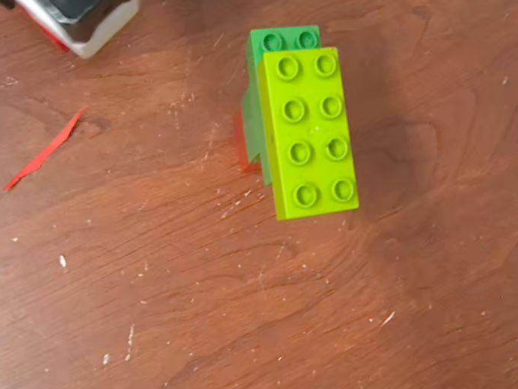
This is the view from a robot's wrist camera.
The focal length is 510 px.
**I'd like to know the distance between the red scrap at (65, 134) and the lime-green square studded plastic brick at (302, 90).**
About 158 millimeters

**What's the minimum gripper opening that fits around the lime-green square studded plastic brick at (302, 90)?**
About 34 millimeters

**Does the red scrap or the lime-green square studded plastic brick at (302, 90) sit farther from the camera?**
The red scrap

